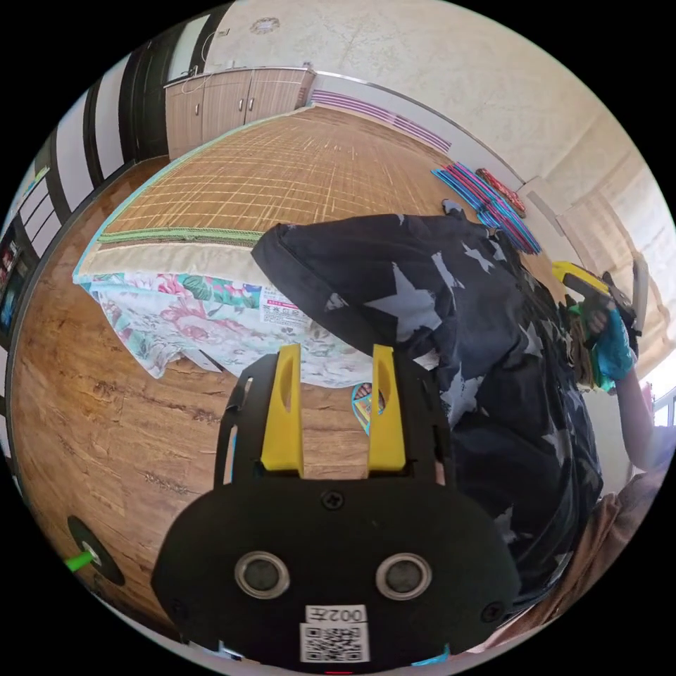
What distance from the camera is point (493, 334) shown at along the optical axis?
0.313 metres

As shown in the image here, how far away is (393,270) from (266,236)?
0.596 feet

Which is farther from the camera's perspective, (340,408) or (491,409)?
(340,408)

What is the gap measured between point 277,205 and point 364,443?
1084 mm

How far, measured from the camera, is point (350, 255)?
25.2 cm

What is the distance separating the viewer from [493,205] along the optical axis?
58.7 cm

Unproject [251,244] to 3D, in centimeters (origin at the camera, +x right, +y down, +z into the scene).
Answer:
(-12.5, -14.2, 24.5)

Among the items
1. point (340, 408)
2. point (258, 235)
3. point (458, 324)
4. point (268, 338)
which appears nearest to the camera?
point (258, 235)

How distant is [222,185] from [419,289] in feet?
1.457

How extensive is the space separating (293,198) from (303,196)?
1.02 inches

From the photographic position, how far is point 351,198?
0.370 metres

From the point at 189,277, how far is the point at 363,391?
991 mm

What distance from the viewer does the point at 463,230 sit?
473mm

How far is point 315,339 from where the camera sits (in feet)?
1.118

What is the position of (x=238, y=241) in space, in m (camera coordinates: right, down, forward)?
(-0.146, -0.148, 0.241)

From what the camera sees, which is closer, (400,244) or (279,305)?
(279,305)

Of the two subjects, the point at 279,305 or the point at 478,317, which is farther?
the point at 478,317

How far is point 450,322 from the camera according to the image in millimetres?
291

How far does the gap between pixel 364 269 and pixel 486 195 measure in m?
1.053

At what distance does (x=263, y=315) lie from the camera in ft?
0.914

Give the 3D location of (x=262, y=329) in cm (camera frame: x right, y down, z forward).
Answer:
(-13.0, -2.5, 31.6)

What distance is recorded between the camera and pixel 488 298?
0.330 meters

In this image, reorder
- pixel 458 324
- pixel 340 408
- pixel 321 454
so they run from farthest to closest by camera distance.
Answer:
pixel 340 408 → pixel 321 454 → pixel 458 324
